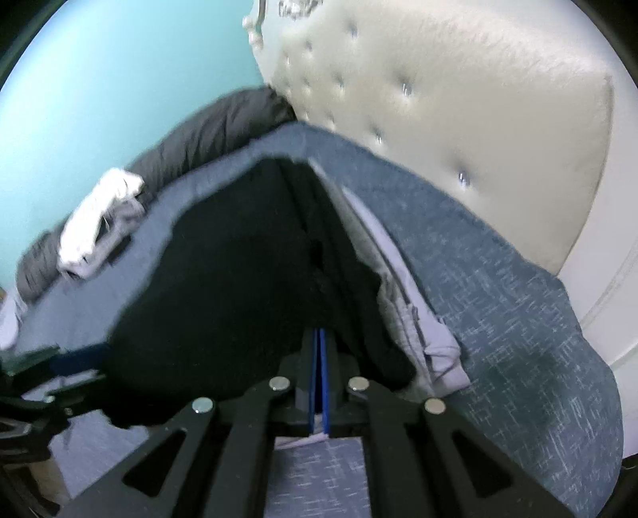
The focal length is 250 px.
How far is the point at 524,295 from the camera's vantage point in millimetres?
163

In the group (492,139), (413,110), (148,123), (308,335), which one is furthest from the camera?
(148,123)

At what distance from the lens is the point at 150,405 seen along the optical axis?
0.125 m

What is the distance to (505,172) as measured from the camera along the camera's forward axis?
174 mm

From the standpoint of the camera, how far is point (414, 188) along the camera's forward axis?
1.011 feet

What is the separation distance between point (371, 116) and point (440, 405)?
17.23 inches

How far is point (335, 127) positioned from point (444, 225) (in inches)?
16.72

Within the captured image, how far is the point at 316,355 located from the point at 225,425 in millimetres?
48

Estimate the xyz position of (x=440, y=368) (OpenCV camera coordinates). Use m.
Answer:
(0.074, 0.057, 0.127)

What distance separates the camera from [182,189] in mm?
739

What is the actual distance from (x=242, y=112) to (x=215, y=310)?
2.595ft

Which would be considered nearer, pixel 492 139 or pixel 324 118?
pixel 492 139

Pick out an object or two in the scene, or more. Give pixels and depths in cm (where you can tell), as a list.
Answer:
- black garment [239,279]: 15.9 cm
- pale grey underside [434,339]

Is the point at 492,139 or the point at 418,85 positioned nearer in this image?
the point at 492,139

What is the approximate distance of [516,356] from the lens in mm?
136

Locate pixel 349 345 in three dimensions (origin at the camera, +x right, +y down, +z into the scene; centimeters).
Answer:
(1.5, 3.3, 11.0)

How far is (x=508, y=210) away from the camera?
193 mm

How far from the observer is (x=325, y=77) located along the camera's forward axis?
1.348 feet
